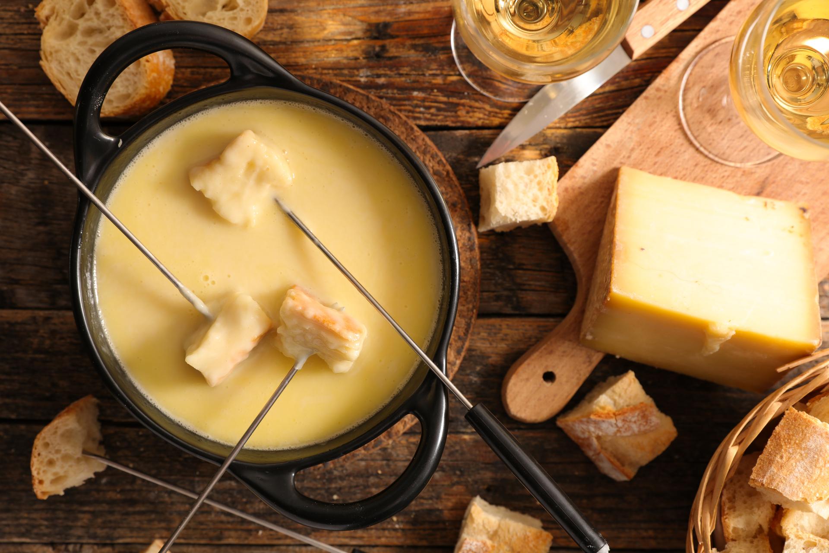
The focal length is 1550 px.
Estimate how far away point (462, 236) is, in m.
0.902
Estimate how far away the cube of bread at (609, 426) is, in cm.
90.7
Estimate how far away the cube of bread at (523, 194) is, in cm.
88.8
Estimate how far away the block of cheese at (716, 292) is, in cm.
88.5
